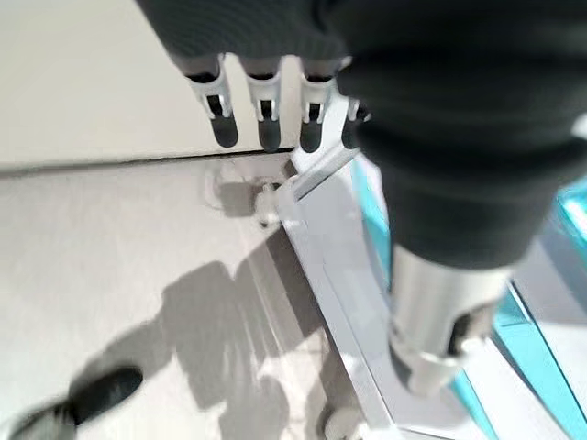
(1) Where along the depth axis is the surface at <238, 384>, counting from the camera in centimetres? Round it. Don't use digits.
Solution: Sixty centimetres.
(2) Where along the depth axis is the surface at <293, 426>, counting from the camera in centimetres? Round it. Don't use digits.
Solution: Sixty-one centimetres.
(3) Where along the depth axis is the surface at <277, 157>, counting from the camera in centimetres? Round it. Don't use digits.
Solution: Eighty-three centimetres.
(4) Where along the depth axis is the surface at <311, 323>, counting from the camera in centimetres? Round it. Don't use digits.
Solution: Seventy-one centimetres.
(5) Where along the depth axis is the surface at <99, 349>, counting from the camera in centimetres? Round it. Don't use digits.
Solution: Fifty-three centimetres.
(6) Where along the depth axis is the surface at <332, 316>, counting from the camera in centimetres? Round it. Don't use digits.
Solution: Fifty-seven centimetres.
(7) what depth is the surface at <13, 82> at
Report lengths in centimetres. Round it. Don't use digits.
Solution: Forty-three centimetres.
